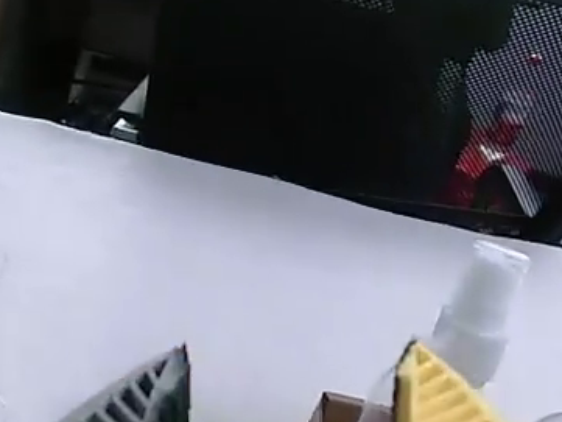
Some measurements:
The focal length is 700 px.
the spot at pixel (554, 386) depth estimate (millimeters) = 500
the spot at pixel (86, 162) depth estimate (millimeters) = 579
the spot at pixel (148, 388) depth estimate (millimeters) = 113
